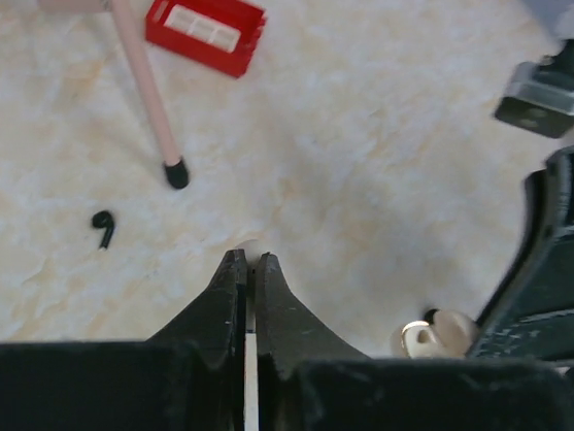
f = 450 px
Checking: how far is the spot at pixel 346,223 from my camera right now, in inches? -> Its depth is about 16.4in.
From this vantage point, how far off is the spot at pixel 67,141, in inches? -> I'd estimate 14.2in.
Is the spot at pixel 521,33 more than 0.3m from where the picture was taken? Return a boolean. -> True
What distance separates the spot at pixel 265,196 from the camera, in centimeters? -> Estimated at 40.1cm.
